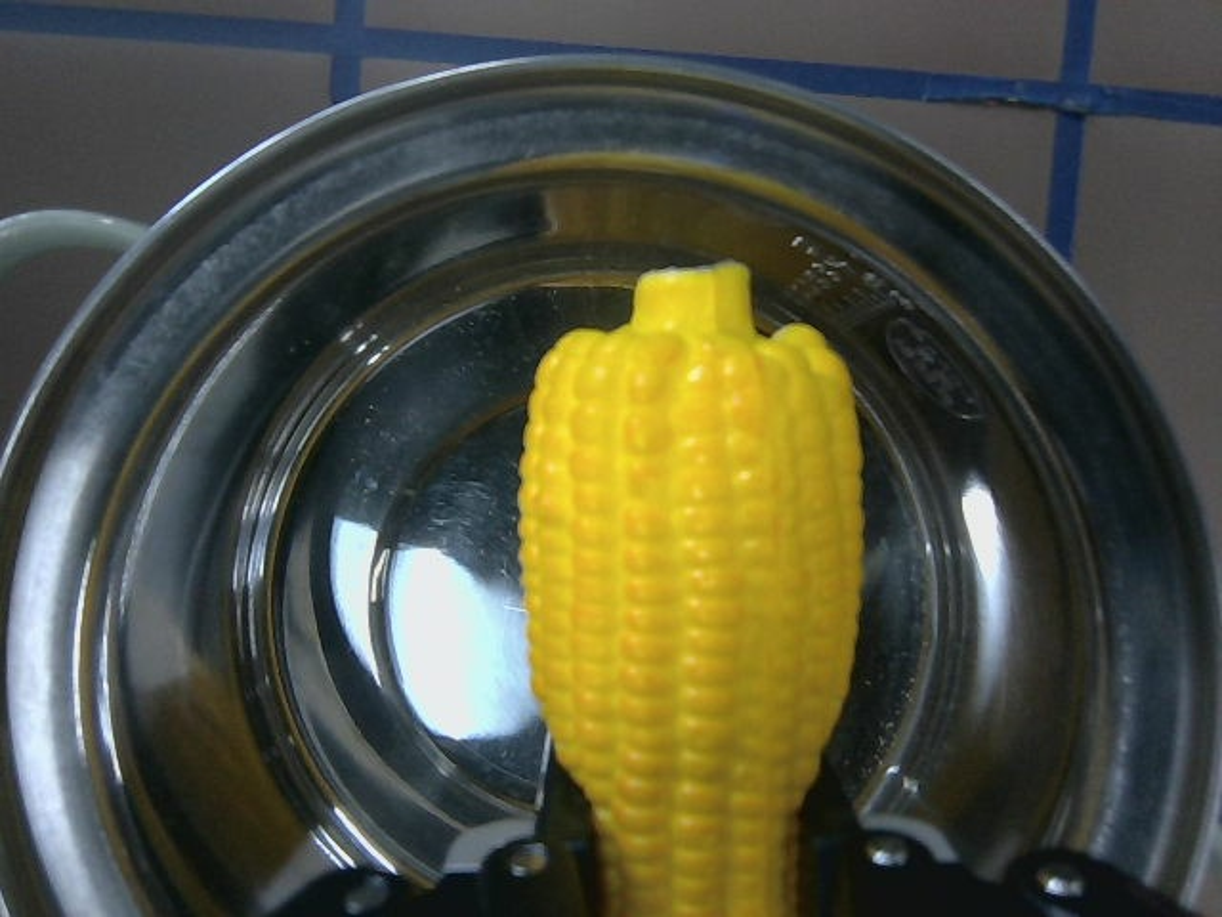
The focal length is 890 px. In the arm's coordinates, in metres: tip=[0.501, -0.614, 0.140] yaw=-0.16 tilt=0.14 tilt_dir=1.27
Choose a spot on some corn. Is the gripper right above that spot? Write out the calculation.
Corn: pixel (690, 497)
Going straight down, the gripper lands at: (681, 780)
Offset right in the picture: about -0.001 m
Offset up in the picture: about 0.051 m
Picture right, in the arm's axes = (cos(yaw), sin(yaw)) = (cos(-0.16), sin(-0.16)) = (0.987, -0.159)
Picture up, in the arm's axes = (-sin(yaw), cos(yaw)) = (0.159, 0.987)
Move = offset right * picture right + offset up * picture up = -0.001 * (0.987, -0.159) + 0.051 * (0.159, 0.987) = (0.007, 0.050) m
Target = tip + move = (0.501, -0.614) + (0.007, 0.050) = (0.508, -0.564) m
Length of the move = sqrt(0.007^2 + 0.050^2) = 0.050 m
Lined up (within 0.02 m)? 0.050 >= 0.02, so no
